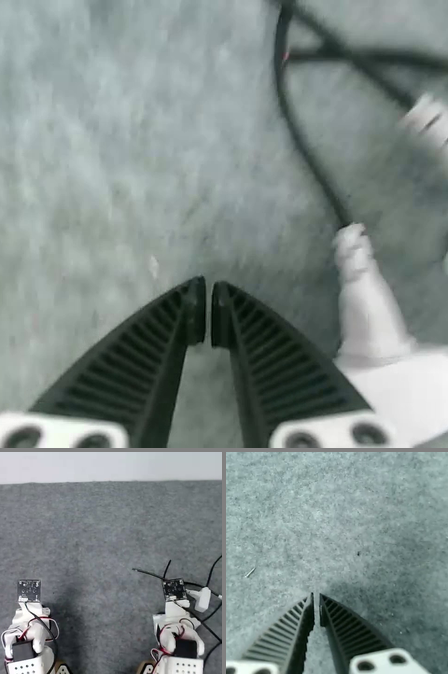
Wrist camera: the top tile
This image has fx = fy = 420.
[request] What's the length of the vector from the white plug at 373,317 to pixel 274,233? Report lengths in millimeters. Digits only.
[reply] 39
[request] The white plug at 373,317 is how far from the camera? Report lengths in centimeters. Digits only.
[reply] 11.9
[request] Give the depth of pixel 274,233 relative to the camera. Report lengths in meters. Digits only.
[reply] 0.136
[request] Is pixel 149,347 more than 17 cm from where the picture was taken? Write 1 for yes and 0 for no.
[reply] 0
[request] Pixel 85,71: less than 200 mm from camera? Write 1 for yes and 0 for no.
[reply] 1
